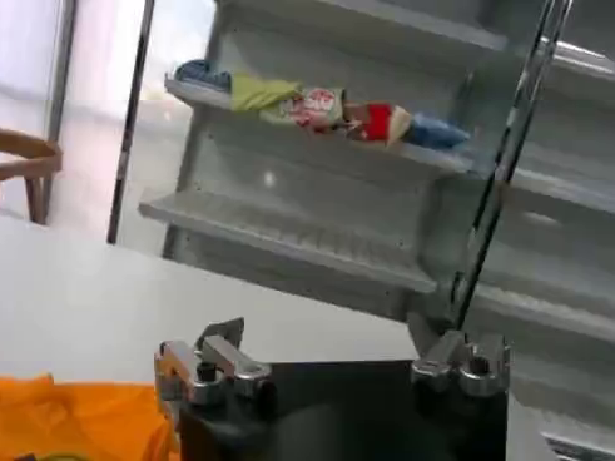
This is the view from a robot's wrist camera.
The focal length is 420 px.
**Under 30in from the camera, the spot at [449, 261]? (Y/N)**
N.

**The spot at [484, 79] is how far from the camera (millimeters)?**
1243mm.

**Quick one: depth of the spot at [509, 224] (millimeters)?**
1379mm.

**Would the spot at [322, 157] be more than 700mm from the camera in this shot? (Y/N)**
Y.

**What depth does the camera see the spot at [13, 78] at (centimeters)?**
182.3cm.

